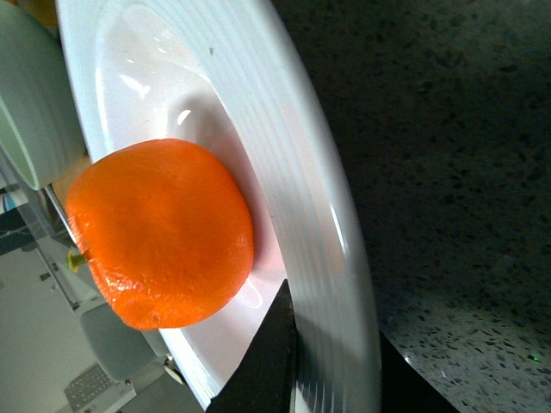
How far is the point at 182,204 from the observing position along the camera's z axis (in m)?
0.12

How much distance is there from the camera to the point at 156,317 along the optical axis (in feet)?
0.39

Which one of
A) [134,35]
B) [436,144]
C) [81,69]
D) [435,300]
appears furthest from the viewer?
[81,69]

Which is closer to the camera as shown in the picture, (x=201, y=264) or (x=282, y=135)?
(x=282, y=135)

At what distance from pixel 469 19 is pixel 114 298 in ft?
0.40

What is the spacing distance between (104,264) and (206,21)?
0.08m

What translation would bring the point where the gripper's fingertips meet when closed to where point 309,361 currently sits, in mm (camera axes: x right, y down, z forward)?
(0, 13, -21)

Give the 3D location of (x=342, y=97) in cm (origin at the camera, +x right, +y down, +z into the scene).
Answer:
(1.8, -3.1, 9.5)

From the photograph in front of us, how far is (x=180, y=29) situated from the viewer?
7.4cm

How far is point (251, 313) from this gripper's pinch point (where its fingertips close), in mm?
77

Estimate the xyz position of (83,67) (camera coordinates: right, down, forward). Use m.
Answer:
(-0.095, -0.071, 0.168)

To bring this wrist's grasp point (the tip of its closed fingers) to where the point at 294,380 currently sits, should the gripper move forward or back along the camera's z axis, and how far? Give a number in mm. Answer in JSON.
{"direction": "back", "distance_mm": 21}

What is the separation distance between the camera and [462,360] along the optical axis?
109 millimetres

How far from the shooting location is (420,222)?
3.79 inches

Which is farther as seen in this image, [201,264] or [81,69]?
[81,69]

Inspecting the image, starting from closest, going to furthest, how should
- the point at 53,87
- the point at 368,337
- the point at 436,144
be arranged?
the point at 368,337
the point at 436,144
the point at 53,87

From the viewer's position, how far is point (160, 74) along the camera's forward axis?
5.65 inches

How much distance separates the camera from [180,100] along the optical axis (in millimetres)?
145

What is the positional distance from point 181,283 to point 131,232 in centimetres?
2.3

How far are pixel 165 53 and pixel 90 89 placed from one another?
0.07 metres

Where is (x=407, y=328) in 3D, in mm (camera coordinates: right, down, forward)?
(46, 41, 120)

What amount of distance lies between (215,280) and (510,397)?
3.87 inches

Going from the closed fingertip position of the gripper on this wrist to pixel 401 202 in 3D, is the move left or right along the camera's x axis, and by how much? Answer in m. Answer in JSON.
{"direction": "right", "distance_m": 0.028}

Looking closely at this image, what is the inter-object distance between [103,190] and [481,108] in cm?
10.8

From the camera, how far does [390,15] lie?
78mm

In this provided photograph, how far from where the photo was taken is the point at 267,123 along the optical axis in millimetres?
65

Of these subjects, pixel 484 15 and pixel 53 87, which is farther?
pixel 53 87
